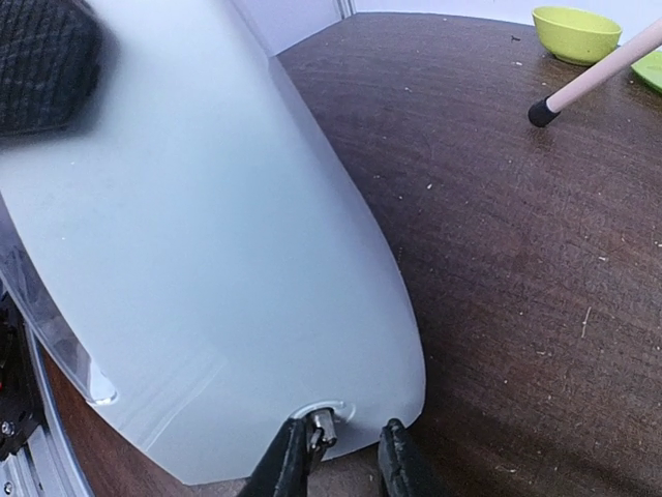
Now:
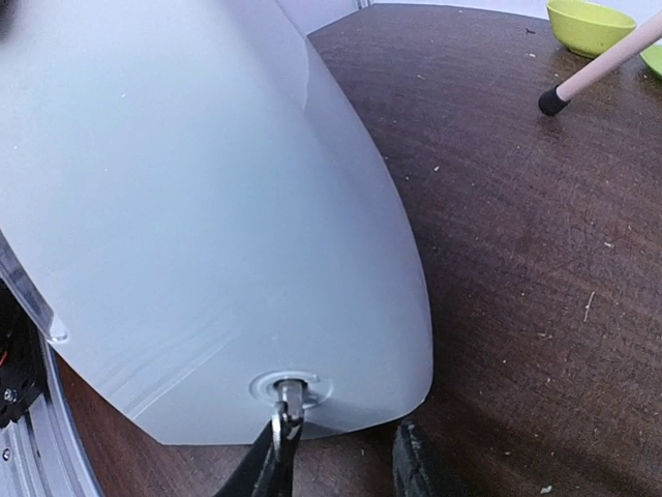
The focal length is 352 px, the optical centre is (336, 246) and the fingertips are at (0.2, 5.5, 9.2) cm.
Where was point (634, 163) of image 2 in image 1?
[625, 172]
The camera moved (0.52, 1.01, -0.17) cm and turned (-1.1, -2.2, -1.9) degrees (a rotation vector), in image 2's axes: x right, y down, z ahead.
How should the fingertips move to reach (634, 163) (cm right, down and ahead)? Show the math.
Same point in image 1: (625, 172)
Lens distortion: too large to triangulate
Depth ≈ 18.5 cm
Right of the camera ≈ 21.6 cm
Down from the camera ≈ -6.0 cm
From the fingertips = (right, down, depth) − fingertips = (21.6, -6.0, 18.5) − (0.2, 5.5, 9.2) = (21.4, -11.5, 9.3) cm
Is that point where the fingertips would close? no
